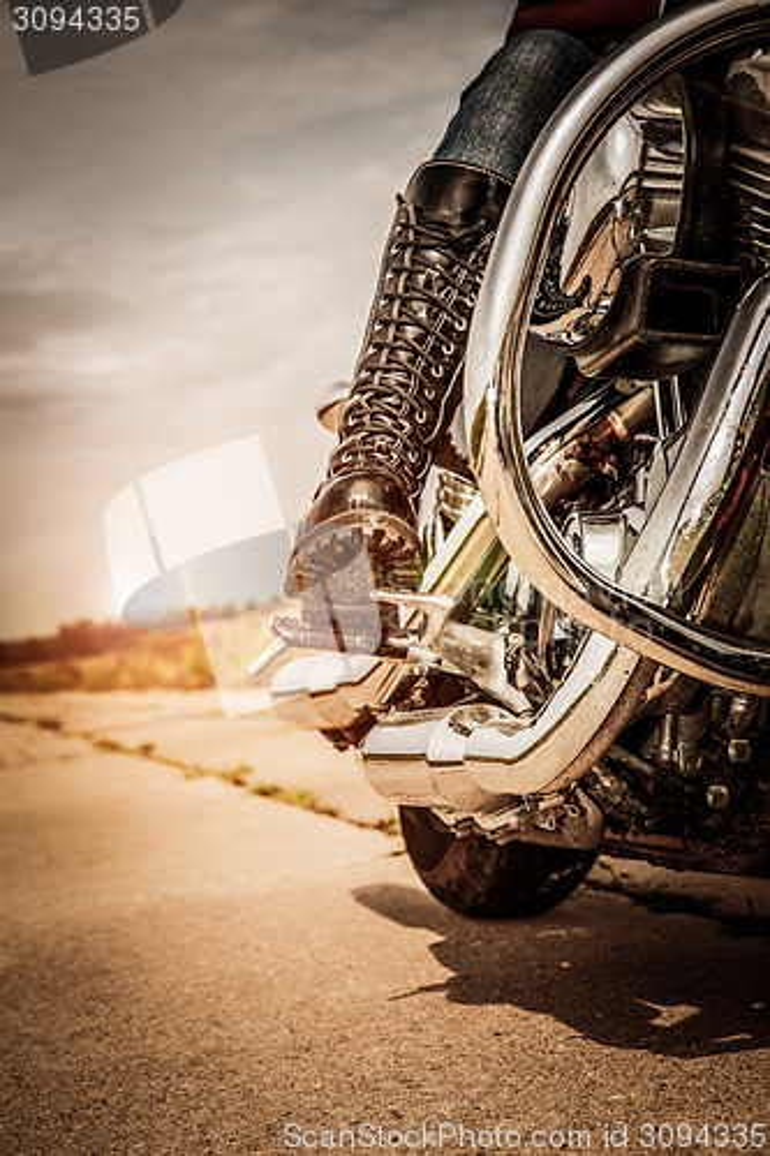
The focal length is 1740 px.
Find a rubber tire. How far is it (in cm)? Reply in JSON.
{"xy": [489, 870], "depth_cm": 260.3}
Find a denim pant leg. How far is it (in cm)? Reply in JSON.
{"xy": [514, 100], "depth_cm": 226.6}
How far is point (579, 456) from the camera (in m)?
2.118
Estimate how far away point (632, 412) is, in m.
2.100
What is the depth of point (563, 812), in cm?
202.1
